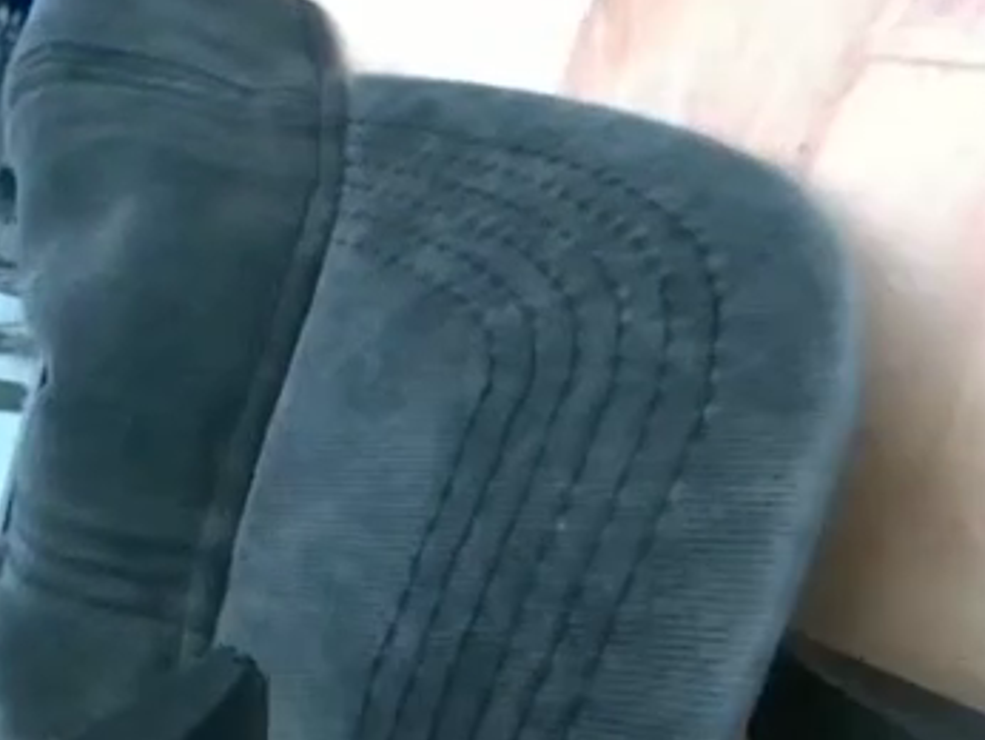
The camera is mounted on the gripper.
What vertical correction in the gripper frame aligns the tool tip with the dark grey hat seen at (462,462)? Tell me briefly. You'd move 22mm up.
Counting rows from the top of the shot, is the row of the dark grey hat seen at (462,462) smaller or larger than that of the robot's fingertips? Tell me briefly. The row number is smaller for the dark grey hat seen at (462,462).
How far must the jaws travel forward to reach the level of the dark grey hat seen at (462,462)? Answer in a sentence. The gripper's remaining advance to be level with the dark grey hat seen at (462,462) is 9mm.
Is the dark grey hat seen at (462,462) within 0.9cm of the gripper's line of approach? nope
